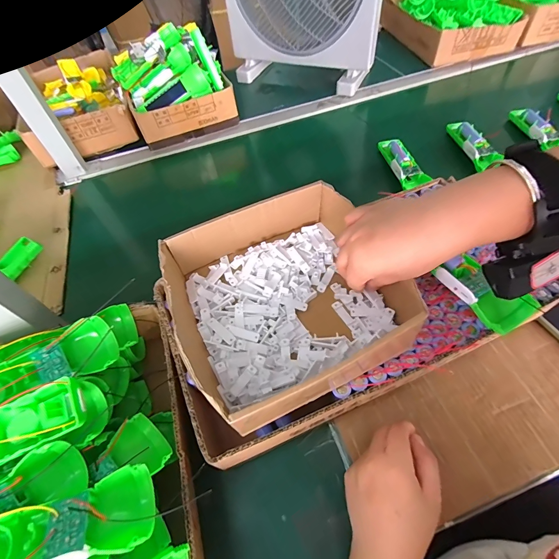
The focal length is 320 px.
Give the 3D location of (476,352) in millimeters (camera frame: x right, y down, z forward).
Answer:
(239, 88, 391)

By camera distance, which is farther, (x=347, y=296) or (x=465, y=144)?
(x=465, y=144)

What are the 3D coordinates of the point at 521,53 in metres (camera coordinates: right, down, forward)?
(0.627, -0.584, 0.837)

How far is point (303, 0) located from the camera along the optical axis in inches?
27.21

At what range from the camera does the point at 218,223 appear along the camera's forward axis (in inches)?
13.57

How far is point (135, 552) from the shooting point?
264 millimetres

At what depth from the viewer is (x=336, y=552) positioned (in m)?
0.30

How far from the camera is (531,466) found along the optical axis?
0.32 meters

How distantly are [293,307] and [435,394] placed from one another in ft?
0.63

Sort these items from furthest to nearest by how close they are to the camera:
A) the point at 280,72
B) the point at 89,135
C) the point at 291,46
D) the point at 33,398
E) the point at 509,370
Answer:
1. the point at 280,72
2. the point at 291,46
3. the point at 89,135
4. the point at 509,370
5. the point at 33,398

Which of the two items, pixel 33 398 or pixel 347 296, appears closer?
pixel 33 398

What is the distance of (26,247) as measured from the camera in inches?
20.51

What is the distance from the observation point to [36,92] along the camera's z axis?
0.56 meters

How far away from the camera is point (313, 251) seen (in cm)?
38.9

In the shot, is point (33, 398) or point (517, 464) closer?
point (33, 398)

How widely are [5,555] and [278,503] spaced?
215 mm

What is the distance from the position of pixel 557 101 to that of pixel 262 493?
0.92 meters

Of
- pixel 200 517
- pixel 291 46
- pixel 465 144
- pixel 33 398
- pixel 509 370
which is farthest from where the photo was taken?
pixel 291 46

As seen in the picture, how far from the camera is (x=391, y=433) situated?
307 millimetres

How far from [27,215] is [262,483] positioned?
629 millimetres

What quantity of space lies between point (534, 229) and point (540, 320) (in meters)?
0.24

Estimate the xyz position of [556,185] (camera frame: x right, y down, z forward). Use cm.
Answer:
(18.2, -6.2, 21.2)

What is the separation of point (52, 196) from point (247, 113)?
0.53m
